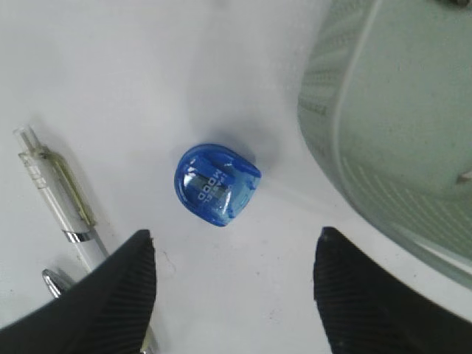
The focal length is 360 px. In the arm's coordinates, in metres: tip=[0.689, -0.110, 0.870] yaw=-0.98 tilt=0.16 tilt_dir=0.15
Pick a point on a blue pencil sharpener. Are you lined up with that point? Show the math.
Blue pencil sharpener: pixel (215, 181)
Going straight down, the gripper lands at: (223, 181)
Offset right in the picture ~ -0.003 m
Offset up in the picture ~ 0.001 m
Picture right, in the arm's axes = (cos(yaw), sin(yaw)) = (cos(-0.98), sin(-0.98)) = (0.557, -0.830)
Picture up, in the arm's axes = (-sin(yaw), cos(yaw)) = (0.830, 0.557)
Move = offset right * picture right + offset up * picture up = -0.003 * (0.557, -0.830) + 0.001 * (0.830, 0.557) = (-0.001, 0.003) m
Goal = tip + move = (0.689, -0.110) + (-0.001, 0.003) = (0.688, -0.107) m
Distance to move = sqrt((-0.001)**2 + 0.003**2) = 0.003 m
Lined up (within 0.02 m)? 0.003 < 0.02, so yes
